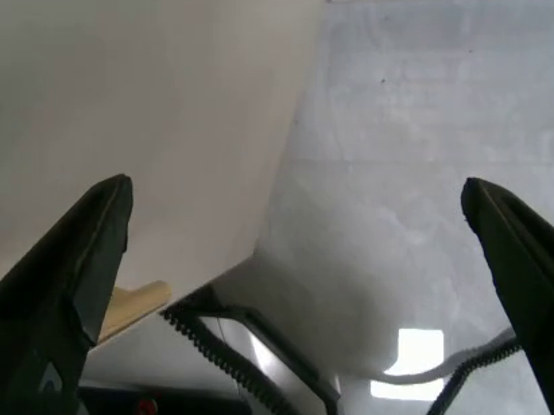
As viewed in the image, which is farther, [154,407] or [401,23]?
[401,23]

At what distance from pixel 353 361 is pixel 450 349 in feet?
0.519

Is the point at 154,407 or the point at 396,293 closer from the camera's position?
the point at 154,407

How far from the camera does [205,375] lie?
52.6 cm

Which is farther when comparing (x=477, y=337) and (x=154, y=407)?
(x=477, y=337)

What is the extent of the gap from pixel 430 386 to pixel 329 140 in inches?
17.31

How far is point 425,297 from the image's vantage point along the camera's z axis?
2.393 ft

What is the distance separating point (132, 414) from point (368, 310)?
1.287 feet

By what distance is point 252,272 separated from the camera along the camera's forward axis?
759 mm

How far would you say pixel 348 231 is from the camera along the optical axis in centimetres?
73.8

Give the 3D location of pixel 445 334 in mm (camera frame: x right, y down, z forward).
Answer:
(274, 207, 733)

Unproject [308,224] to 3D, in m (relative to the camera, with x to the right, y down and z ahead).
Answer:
(0.051, 0.027, 0.745)

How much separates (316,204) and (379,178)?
0.112 m

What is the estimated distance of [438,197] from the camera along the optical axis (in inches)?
28.64

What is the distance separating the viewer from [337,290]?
74.1 cm

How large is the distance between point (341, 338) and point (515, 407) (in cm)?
29.3

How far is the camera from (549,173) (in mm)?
712

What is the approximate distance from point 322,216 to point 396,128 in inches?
7.42

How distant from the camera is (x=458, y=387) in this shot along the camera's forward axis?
718 millimetres

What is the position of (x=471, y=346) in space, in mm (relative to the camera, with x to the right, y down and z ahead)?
(315, 226, 731)

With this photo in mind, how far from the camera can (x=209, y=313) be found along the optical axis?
0.538 m
